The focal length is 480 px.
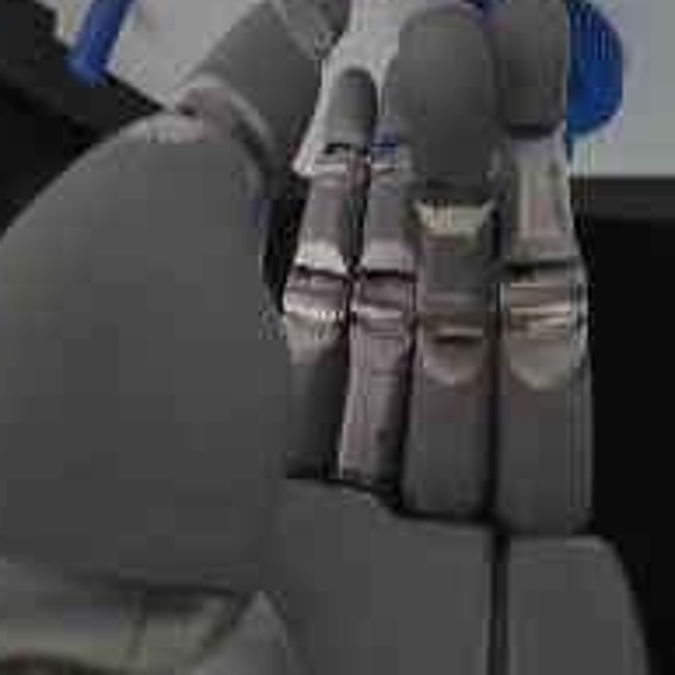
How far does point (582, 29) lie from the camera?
0.109m

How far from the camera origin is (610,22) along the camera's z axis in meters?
0.114

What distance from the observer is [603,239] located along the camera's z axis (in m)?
0.478

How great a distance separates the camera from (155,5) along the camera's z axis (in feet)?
0.552

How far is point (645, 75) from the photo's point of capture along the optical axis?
0.414 feet

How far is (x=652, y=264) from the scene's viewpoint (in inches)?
17.17

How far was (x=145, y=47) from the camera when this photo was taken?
20.7cm

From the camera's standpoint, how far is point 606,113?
129mm
